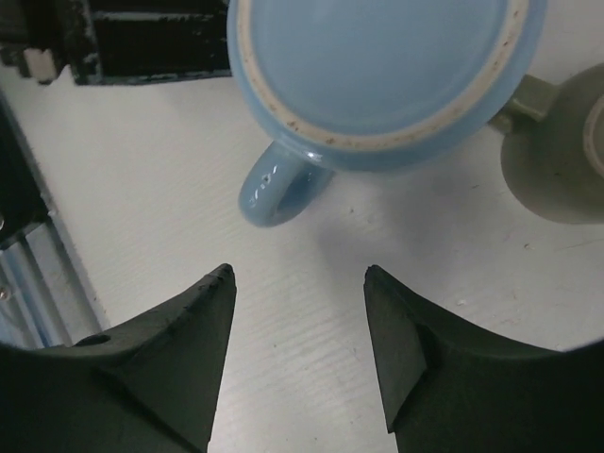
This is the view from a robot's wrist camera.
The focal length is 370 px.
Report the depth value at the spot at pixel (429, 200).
approx. 19.4cm
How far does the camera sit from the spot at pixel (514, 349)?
approx. 6.7cm
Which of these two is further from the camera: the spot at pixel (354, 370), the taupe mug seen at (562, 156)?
the spot at pixel (354, 370)
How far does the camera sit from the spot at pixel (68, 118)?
approx. 25.5cm
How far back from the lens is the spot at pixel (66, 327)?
approx. 26.6cm
